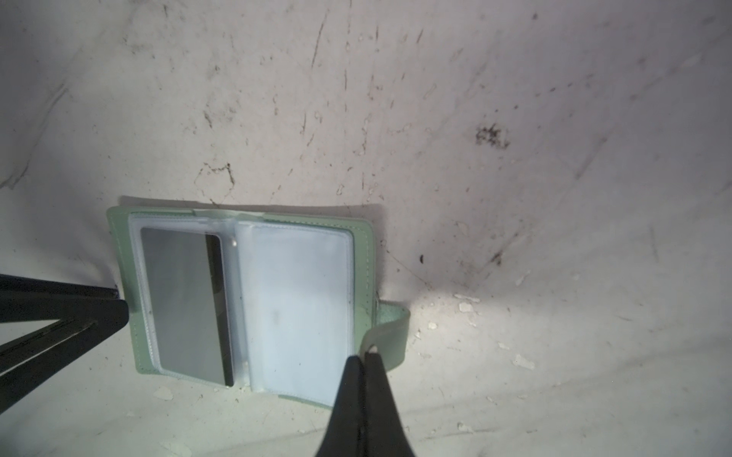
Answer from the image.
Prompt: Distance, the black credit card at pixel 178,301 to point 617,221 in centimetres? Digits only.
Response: 22.3

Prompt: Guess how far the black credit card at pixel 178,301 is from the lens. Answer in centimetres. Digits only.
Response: 15.6

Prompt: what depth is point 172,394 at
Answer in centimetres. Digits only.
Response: 18.1

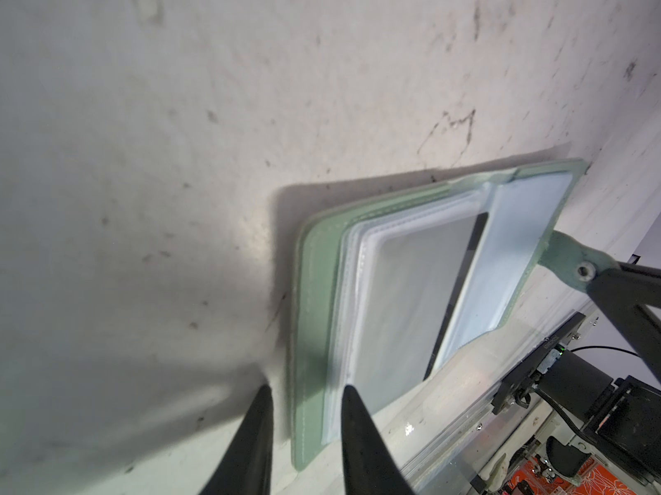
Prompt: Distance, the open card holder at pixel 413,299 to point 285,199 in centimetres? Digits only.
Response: 7.1

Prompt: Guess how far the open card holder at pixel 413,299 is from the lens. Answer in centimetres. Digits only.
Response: 11.3

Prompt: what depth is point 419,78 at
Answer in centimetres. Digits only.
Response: 7.2

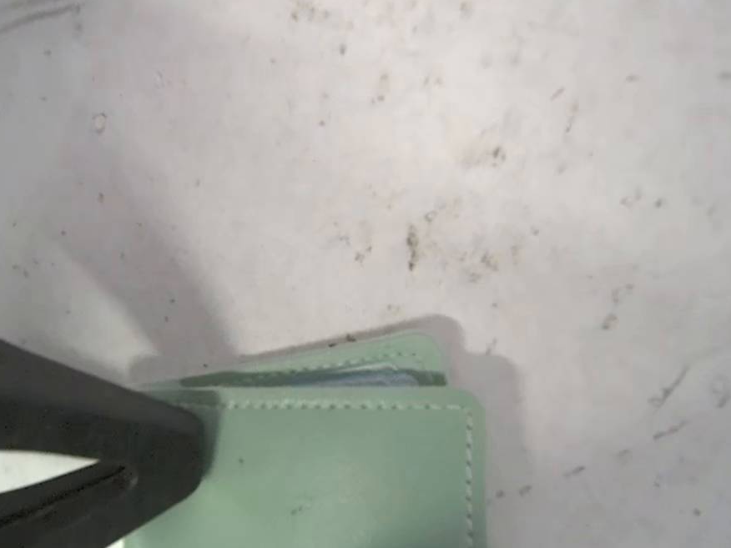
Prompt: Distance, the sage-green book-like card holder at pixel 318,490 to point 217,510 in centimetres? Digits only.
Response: 2.3

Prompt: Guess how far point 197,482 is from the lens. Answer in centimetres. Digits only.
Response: 11.0

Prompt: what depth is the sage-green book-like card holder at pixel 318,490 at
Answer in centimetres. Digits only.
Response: 10.4

